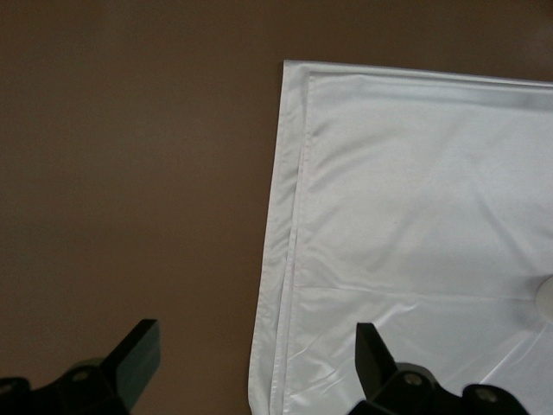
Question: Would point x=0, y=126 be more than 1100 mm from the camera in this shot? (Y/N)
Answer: N

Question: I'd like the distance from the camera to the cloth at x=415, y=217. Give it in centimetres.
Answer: The cloth at x=415, y=217 sits about 55.1 cm away.

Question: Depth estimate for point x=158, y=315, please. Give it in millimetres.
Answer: Roughly 601 mm.

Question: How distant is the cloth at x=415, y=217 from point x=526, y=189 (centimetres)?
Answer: Around 18.1 cm, point to point.

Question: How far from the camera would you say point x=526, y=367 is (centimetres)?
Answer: Around 57.1 cm.

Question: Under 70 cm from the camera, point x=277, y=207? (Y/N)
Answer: Y

